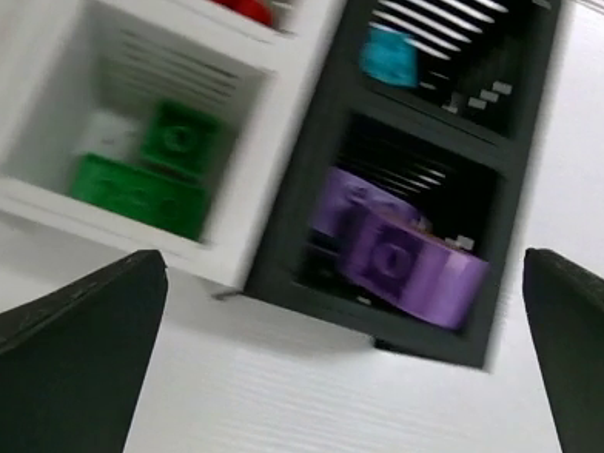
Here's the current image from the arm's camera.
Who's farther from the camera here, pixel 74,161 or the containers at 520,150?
pixel 74,161

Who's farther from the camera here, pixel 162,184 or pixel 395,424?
pixel 395,424

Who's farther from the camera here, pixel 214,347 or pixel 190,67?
pixel 214,347

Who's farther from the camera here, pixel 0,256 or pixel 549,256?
pixel 0,256

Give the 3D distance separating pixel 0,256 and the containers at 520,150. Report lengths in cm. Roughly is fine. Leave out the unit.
27

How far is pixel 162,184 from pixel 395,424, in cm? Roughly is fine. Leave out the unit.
20

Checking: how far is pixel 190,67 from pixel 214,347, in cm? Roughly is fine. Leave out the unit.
16

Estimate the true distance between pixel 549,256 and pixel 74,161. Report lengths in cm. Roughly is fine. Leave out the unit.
26

